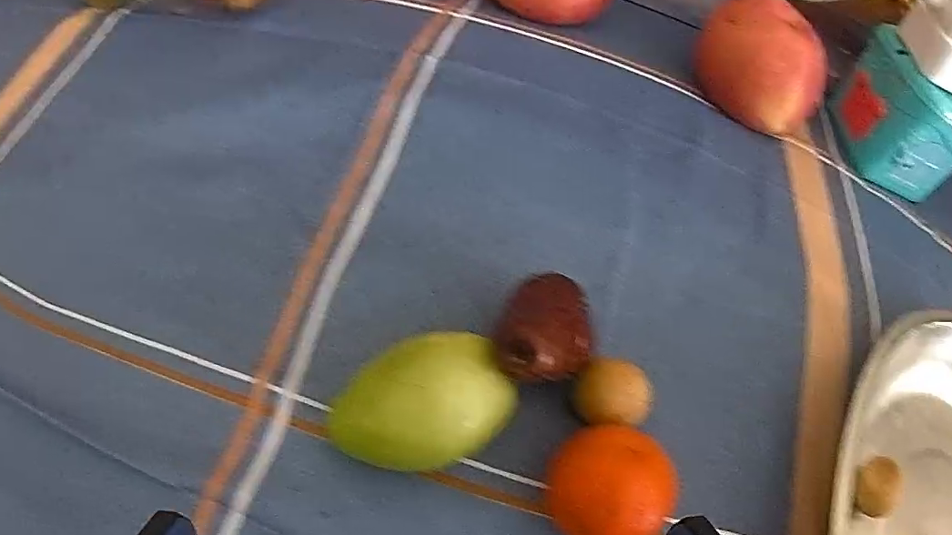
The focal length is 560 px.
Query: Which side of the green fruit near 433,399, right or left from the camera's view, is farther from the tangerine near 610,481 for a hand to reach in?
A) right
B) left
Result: B) left
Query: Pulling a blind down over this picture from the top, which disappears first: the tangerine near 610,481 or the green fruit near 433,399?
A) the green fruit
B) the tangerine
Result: A) the green fruit
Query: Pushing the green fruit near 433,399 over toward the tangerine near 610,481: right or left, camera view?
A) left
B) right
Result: B) right
